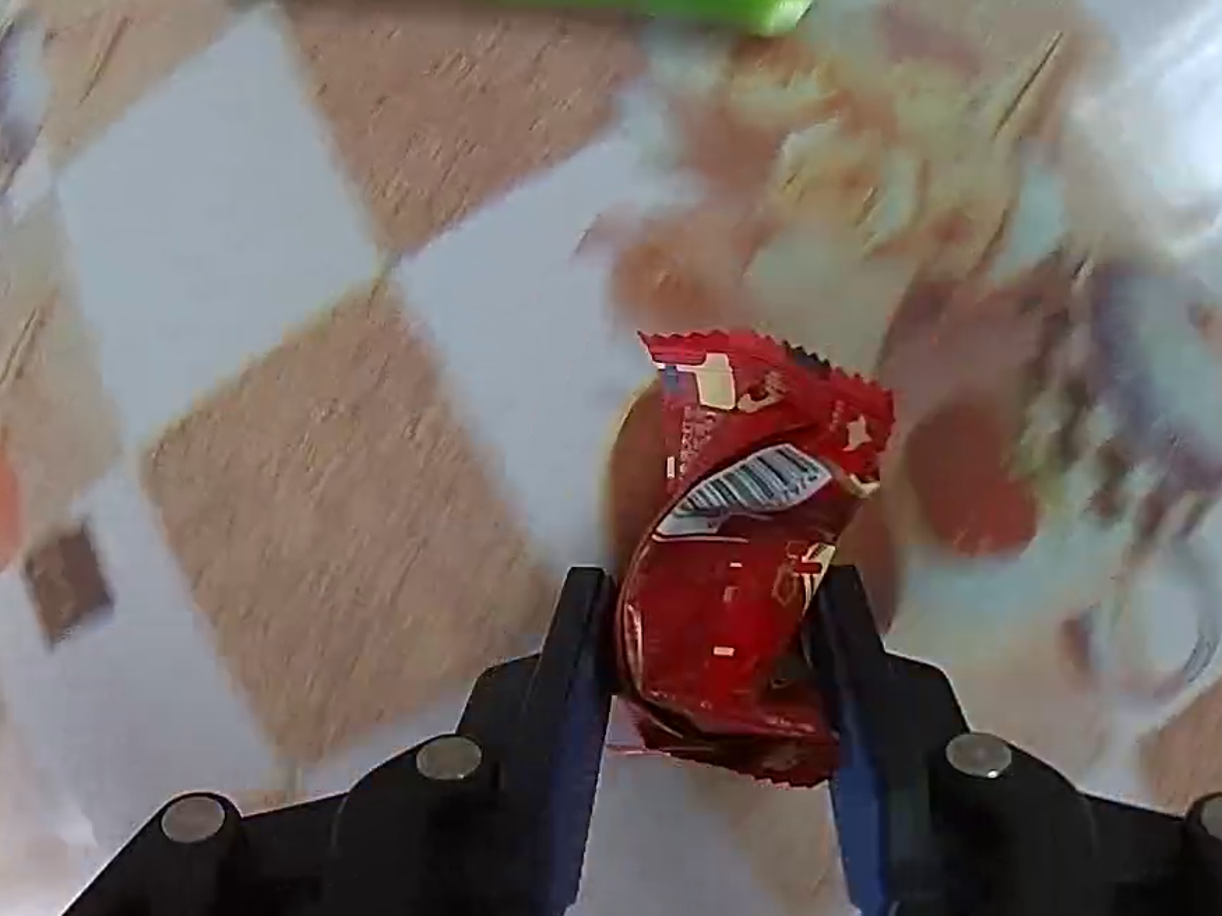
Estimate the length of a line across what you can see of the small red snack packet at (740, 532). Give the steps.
Real size ≈ 5.3 cm
Edges: (700, 761), (774, 339)
Size in the image = √((774 - 700)² + (761 - 339)²) = 428 px
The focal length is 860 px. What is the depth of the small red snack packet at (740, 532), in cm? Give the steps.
Depth = focal length · real size / size in the image = 860 · 5.3 / 428 = 10.6 cm
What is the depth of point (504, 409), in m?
0.121
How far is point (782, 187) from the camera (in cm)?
12.2
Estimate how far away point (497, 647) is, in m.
0.118
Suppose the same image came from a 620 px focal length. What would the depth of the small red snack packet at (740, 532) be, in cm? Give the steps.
Depth = focal length · real size / size in the image = 620 · 5.3 / 428 = 7.7 cm
